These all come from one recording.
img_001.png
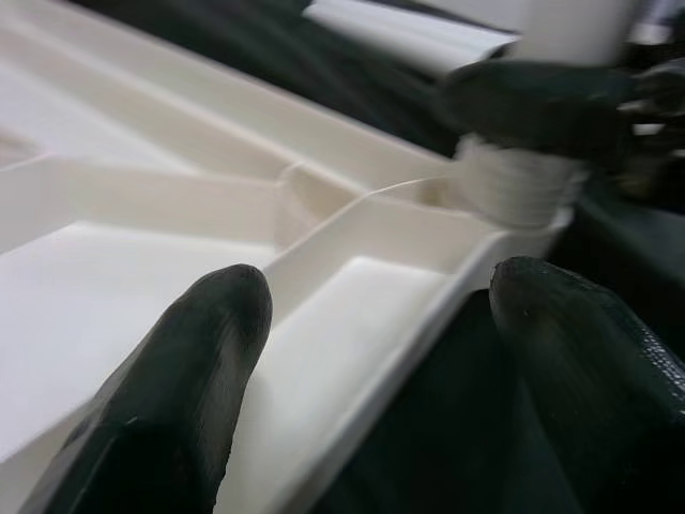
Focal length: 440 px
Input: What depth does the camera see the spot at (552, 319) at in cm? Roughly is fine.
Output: Measured from the camera, the spot at (552, 319) is 8 cm away.
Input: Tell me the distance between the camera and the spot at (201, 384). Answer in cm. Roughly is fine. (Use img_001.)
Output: The spot at (201, 384) has a depth from the camera of 6 cm.
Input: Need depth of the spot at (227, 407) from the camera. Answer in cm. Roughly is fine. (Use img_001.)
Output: The distance between the lens and the spot at (227, 407) is 7 cm.
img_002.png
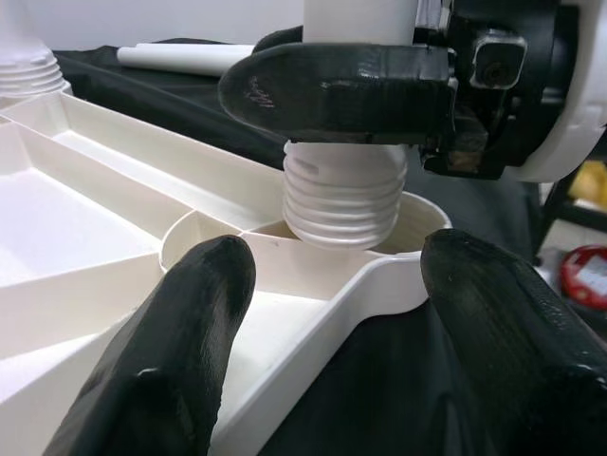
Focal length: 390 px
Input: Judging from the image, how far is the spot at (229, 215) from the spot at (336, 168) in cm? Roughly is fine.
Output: The spot at (229, 215) and the spot at (336, 168) sit about 12 cm from each other.
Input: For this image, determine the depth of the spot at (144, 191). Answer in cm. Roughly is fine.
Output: The spot at (144, 191) lies at roughly 20 cm from the camera.
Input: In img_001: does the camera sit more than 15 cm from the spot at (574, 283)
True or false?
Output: False.
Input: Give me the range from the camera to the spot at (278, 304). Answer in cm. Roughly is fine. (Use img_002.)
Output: The spot at (278, 304) is at a depth of 17 cm.
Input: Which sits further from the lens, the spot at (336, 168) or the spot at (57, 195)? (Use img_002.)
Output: Comparing the spot at (57, 195) with the spot at (336, 168), the object at greater depth is the spot at (57, 195).
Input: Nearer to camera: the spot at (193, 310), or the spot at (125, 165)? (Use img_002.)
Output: Between the spot at (125, 165) and the spot at (193, 310), the nearer to the camera turns out to be the spot at (193, 310).
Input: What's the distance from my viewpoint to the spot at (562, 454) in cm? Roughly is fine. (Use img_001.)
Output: The image puts the spot at (562, 454) at a depth of 8 cm.
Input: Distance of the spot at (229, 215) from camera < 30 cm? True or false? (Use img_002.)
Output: True.
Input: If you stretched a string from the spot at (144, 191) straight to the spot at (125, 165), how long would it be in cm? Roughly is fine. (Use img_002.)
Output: From the spot at (144, 191) to the spot at (125, 165) it is 10 cm.
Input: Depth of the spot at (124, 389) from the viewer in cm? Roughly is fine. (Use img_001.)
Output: The spot at (124, 389) appears at a camera distance of 6 cm.
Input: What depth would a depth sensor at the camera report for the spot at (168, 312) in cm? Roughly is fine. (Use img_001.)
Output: The spot at (168, 312) lies at roughly 7 cm from the camera.
